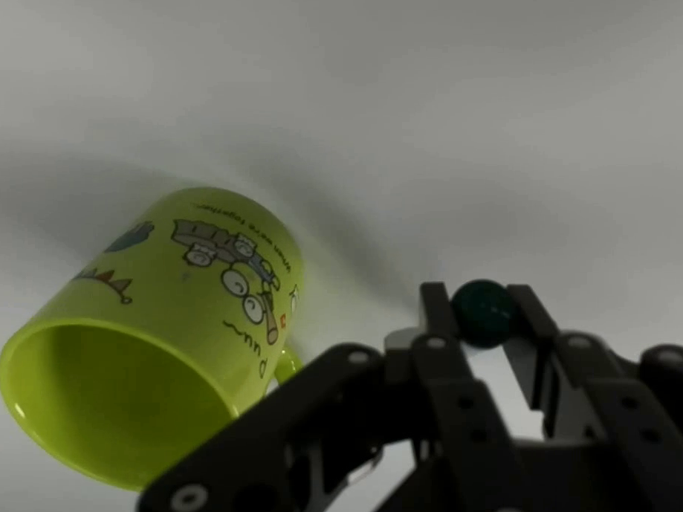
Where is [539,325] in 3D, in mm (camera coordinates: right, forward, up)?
(51, 136, -18)

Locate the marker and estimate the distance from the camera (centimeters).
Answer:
[483, 314], 15.4 centimeters

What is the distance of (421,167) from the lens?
0.222m

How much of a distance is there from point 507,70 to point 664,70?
0.055 m

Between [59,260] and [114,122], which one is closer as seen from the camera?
[114,122]

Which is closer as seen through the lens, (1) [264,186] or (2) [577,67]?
(2) [577,67]

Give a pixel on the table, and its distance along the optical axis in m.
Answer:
(609, 134), 0.201 m

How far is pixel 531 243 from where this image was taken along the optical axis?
0.232 m

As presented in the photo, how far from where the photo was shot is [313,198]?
238 millimetres

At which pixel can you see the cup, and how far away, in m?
[162,302], 0.183 m

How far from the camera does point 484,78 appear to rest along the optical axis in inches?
7.81

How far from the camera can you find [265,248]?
22.9cm

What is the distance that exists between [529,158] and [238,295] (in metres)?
0.124

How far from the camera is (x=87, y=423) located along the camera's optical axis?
0.218 meters

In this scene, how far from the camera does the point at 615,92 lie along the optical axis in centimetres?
19.3

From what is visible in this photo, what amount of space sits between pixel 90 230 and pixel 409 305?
0.155 metres

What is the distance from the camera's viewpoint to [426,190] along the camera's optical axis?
22.7cm

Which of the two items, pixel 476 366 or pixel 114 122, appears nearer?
pixel 114 122

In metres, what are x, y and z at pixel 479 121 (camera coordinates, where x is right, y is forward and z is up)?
(0.053, 0.207, 0.052)

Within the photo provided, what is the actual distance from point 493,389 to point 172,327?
0.584 feet
